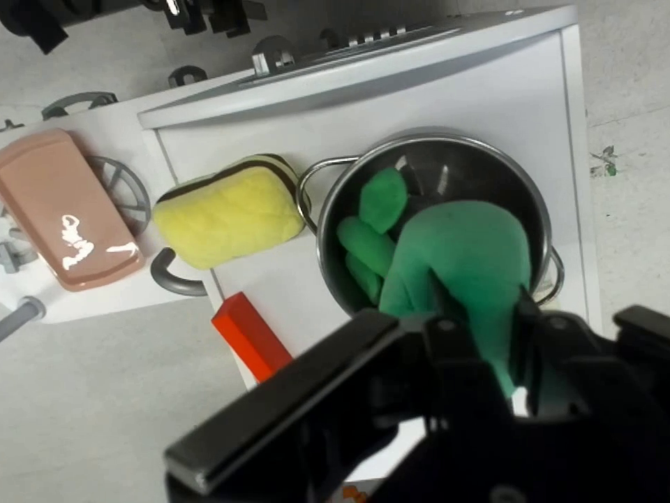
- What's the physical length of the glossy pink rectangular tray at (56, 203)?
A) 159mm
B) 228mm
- B)
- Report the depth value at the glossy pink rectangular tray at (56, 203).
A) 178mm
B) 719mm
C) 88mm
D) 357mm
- B)
